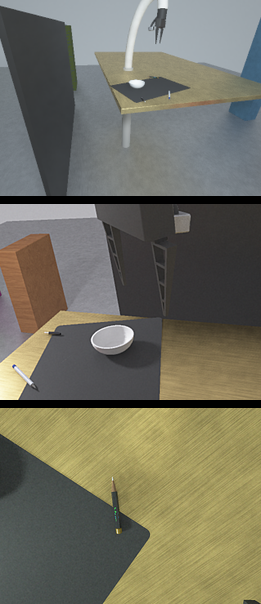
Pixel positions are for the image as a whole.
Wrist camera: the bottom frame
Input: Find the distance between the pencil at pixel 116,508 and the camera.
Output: 0.314 m
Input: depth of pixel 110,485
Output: 0.319 m
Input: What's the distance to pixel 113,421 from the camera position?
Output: 0.305 m
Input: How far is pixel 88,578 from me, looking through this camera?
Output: 0.340 m
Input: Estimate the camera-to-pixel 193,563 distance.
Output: 0.339 m
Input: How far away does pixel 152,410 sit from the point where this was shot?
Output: 0.304 m
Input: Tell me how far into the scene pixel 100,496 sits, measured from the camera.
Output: 0.321 m
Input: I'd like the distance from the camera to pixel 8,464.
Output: 0.311 m
